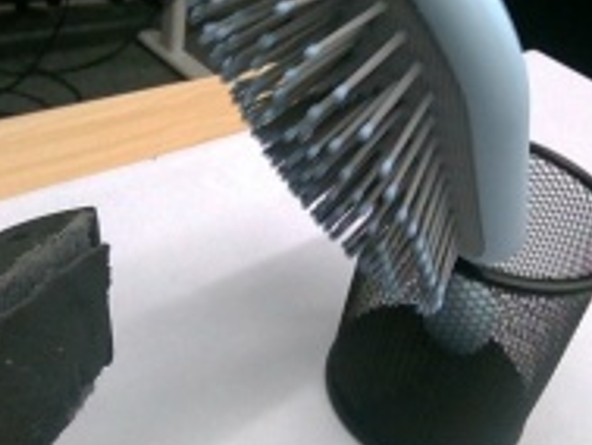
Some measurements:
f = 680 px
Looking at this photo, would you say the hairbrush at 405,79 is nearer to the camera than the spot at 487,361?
Yes

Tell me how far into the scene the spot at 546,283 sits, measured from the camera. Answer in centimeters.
About 19cm.

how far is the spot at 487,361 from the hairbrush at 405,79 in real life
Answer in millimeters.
I'd say 125mm.

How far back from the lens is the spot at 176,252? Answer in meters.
Depth: 0.32m.

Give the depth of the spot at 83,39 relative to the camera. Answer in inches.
Its depth is about 74in.

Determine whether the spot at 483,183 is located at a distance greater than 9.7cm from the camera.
Yes

